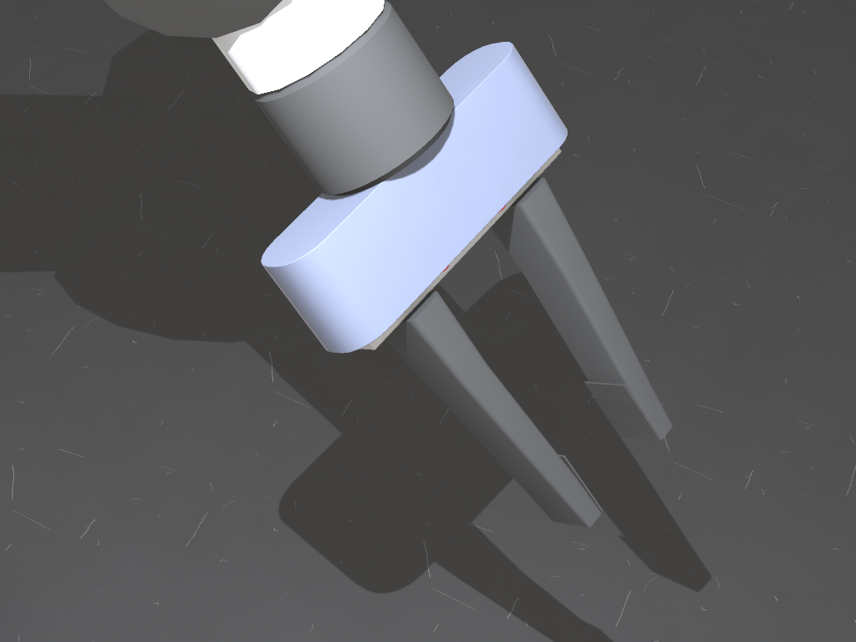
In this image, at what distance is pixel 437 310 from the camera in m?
0.645

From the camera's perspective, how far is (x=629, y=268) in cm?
105.5

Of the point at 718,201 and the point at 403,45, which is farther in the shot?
the point at 718,201

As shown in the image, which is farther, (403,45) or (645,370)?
(645,370)

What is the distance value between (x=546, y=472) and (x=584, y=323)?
60 millimetres

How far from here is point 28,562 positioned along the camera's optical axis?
89.0 cm

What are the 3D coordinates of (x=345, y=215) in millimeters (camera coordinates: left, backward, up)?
(29, -621, 37)

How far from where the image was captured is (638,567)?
90.4 centimetres

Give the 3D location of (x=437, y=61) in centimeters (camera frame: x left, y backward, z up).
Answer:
(-0.6, -118.5, 17.2)

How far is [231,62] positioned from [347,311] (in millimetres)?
96

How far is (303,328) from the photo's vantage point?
1010 mm

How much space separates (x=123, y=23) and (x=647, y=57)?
1.152ft

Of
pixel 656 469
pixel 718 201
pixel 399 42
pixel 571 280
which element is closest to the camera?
pixel 399 42

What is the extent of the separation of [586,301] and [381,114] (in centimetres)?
12.3

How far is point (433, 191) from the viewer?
25.16 inches

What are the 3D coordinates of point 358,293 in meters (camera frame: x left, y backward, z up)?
(0.024, -0.622, 0.009)

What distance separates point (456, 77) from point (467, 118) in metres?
0.031

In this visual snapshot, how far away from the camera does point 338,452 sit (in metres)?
0.948

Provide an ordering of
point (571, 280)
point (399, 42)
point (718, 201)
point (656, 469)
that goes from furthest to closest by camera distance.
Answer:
1. point (718, 201)
2. point (656, 469)
3. point (571, 280)
4. point (399, 42)

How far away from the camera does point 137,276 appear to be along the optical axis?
3.390 feet

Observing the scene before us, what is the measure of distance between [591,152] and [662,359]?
0.179m

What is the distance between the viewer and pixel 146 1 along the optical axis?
591 millimetres
